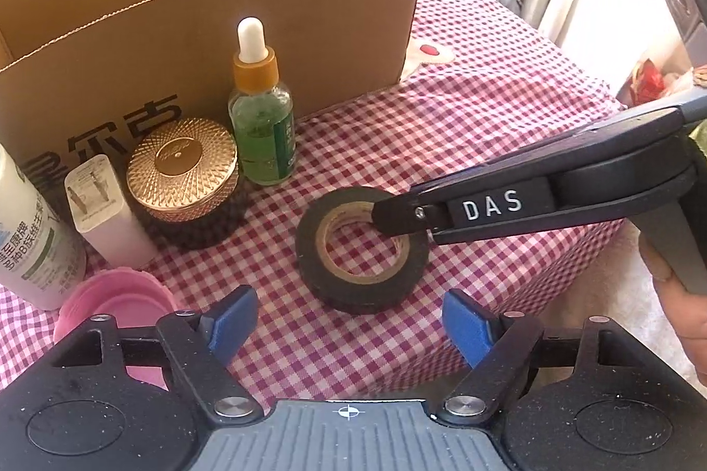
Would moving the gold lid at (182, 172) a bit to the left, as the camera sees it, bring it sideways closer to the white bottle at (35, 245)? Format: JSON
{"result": "yes"}
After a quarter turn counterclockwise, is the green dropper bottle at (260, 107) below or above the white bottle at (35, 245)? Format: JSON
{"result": "above"}
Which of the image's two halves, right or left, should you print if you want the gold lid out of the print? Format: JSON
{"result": "right"}
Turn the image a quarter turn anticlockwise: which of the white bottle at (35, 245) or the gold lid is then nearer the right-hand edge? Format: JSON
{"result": "the white bottle"}
